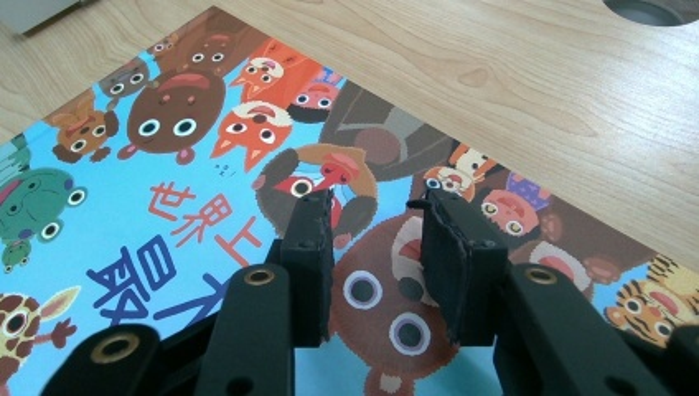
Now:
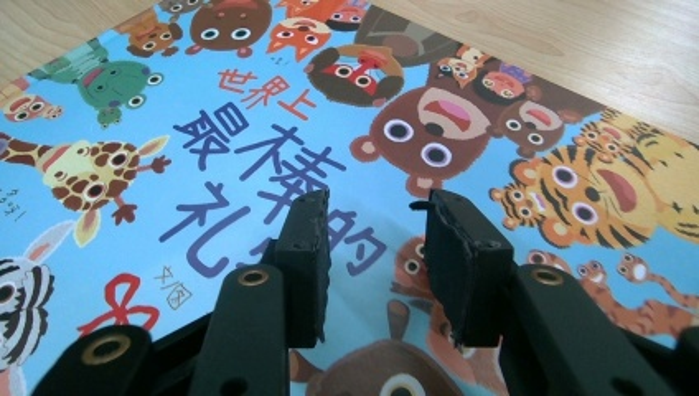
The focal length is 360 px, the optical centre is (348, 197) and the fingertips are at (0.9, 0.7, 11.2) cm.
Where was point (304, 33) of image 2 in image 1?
[259, 127]
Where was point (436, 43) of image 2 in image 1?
[424, 142]
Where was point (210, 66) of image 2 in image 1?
[142, 178]
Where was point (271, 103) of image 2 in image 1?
[206, 238]
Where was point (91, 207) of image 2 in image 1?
out of view
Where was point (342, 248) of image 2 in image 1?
out of view
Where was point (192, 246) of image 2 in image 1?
out of view
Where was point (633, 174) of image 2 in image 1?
out of view
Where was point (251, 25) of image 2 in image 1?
[198, 114]
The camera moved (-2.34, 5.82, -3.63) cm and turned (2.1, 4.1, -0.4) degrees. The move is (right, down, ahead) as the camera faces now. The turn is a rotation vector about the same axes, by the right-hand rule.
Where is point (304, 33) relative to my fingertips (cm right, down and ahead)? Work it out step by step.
In image 1: (259, 127)
Lens distortion: small
Corrected for the turn = (259, 127) rotated by (-2.1, -4.1, 0.4) degrees = (232, 139)
Parallax in y = 139 - 33 = 106 px
Pixels from centre = 139 - 197 = -58 px
Depth = (focal length * move down - pixels from centre * move ahead) / parallax = (360 * 5.82 - (-58) * (-3.63)) / 106 = (2095.2 - 210.54) / 106 = 1884.66 / 106 = 17.8 cm
Right of the camera = (x - centre x) * depth / focal length = (304 - 348) * 17.8 / 360 = -2.2 cm
Down from the camera = (y - centre y) * depth / focal length = (33 - 197) * 17.8 / 360 = -8.1 cm
Offset = (right, down, depth) - fingertips = (-2.2, -8.1, 17.8) - (0.9, 0.7, 11.2) = (-3.1, -8.8, 6.6) cm
If I closed now, would that point be between the fingertips? no
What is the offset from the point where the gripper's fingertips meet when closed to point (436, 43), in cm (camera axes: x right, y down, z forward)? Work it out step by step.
In image 1: (424, 142)
Lens distortion: small
Corrected for the turn = (424, 142) rotated by (-2.1, -4.1, 0.4) degrees = (397, 156)
Parallax in y = 156 - 43 = 113 px
Pixels from centre = 156 - 197 = -41 px
Depth = (focal length * move down - pixels from centre * move ahead) / parallax = (360 * 5.82 - (-41) * (-3.63)) / 113 = (2095.2 - 148.83) / 113 = 1946.37 / 113 = 17.2 cm
Right of the camera = (x - centre x) * depth / focal length = (436 - 348) * 17.2 / 360 = 4.2 cm
Down from the camera = (y - centre y) * depth / focal length = (43 - 197) * 17.2 / 360 = -7.4 cm
Offset = (right, down, depth) - fingertips = (4.2, -7.4, 17.2) - (0.9, 0.7, 11.2) = (3.3, -8.1, 6.0) cm
If I closed now, would that point be between the fingertips? no
